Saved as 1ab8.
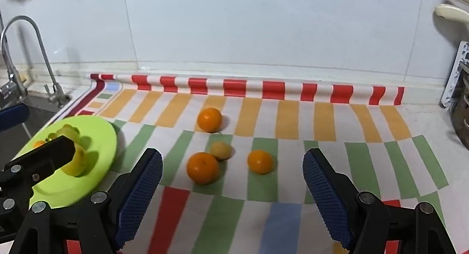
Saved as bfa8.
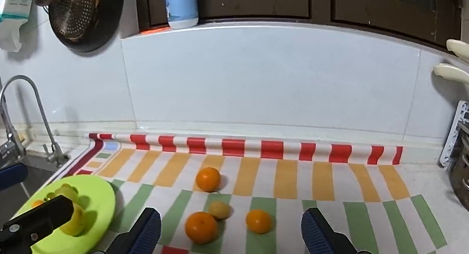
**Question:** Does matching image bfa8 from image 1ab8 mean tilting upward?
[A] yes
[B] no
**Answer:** A

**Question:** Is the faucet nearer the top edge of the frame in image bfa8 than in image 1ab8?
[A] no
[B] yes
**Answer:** A

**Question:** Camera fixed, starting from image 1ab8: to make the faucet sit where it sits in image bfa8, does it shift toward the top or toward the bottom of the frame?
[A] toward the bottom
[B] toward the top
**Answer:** A

